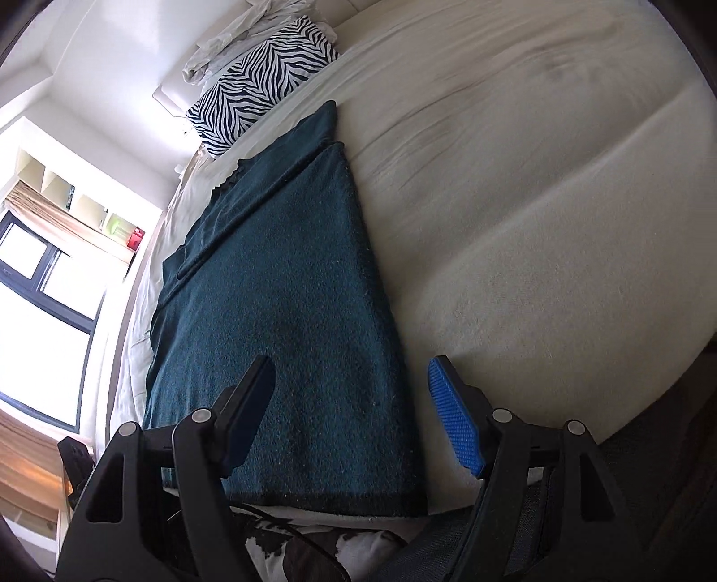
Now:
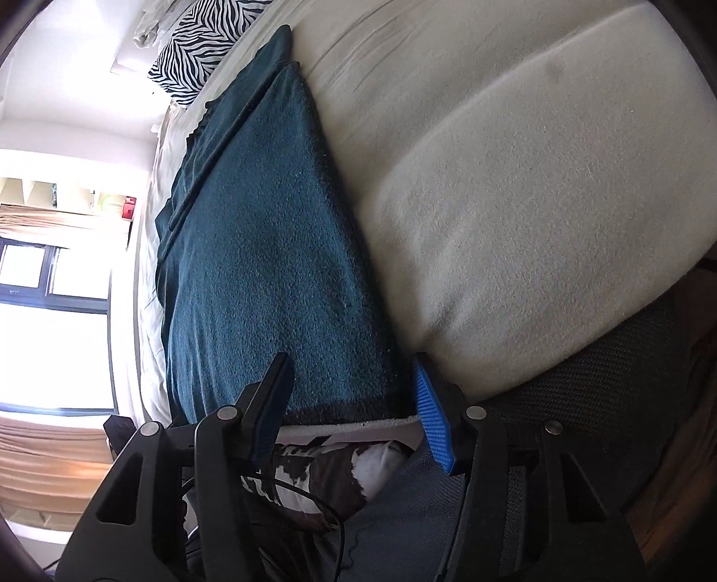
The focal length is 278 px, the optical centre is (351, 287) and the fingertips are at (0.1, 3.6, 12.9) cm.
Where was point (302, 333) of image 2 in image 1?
[320, 422]
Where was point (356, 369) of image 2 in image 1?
[374, 466]
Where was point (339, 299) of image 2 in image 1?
[367, 396]
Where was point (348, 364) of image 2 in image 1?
[367, 459]
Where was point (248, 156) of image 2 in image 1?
[278, 228]
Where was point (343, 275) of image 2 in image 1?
[375, 373]
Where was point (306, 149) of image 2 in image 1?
[348, 239]
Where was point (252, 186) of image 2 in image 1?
[279, 260]
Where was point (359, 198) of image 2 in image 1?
[396, 299]
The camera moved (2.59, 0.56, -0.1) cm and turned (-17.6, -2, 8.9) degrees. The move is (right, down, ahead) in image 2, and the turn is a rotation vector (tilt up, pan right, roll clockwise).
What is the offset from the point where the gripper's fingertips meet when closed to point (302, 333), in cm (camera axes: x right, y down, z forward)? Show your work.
In image 1: (320, 422)
Lens distortion: small
Corrected for the turn = (320, 422) rotated by (17.6, 2, -8.9) degrees = (345, 330)
Parallax in x = 345 − 302 = 43 px
Pixels from centre = 345 − 351 = -6 px
Depth = (focal length × move right − pixels from centre × move ahead) / parallax = (278 × 2.59 − (-6) × (-0.1)) / 43 = (720.02 − 0.6) / 43 = 719.42 / 43 = 16.7 cm
Right of the camera = (x − centre x) × depth / focal length = (302 − 351) × 16.7 / 278 = -2.9 cm
Down from the camera = (y − centre y) × depth / focal length = (333 − 287) × 16.7 / 278 = 2.8 cm
Offset = (right, down, depth) − fingertips = (-2.9, 2.8, 16.7) − (0.1, 3.6, 12.9) = (-3.0, -0.8, 3.8) cm
Between the fingers? no
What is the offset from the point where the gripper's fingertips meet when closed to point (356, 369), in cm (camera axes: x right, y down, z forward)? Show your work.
In image 1: (374, 466)
Lens distortion: too large to triangulate
Depth ≈ 13.5 cm
Right of the camera = (x − centre x) × depth / focal length = (356 − 351) × 13.5 / 278 = 0.2 cm
Down from the camera = (y − centre y) × depth / focal length = (369 − 287) × 13.5 / 278 = 4.0 cm
Offset = (right, down, depth) − fingertips = (0.2, 4.0, 13.5) − (0.1, 3.6, 12.9) = (0.1, 0.4, 0.6) cm
Between the fingers? yes
